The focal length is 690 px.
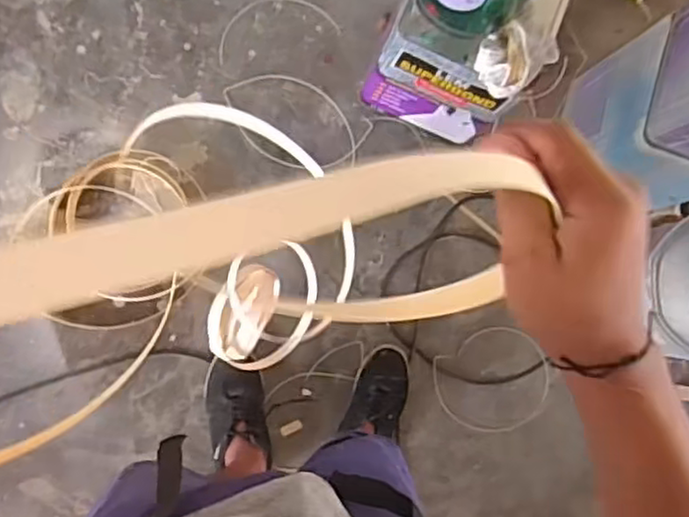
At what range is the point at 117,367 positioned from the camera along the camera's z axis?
1283 millimetres

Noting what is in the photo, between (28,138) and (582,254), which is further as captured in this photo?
(28,138)

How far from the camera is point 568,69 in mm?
1413

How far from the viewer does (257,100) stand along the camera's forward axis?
1.351m

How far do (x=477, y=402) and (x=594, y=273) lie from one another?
1.144 meters

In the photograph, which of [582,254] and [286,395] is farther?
[286,395]

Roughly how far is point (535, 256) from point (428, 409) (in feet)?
3.671

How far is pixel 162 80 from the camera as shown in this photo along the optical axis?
1318 mm

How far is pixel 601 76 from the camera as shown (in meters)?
1.317

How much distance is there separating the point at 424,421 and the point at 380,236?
1.257 feet

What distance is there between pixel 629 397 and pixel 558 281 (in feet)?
0.228

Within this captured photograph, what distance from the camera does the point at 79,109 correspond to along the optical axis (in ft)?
4.248

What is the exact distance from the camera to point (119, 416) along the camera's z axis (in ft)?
4.062

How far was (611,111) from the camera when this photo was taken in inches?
47.90

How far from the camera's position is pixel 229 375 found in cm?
125.0

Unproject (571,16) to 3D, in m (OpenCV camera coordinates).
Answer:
(0.504, -0.533, 1.529)

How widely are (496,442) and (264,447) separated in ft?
1.572

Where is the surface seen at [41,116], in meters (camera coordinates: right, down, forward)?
(-0.548, -0.255, 1.287)

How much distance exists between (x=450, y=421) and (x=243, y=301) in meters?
0.570

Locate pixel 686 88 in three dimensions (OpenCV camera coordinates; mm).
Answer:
(502, -247, 1001)
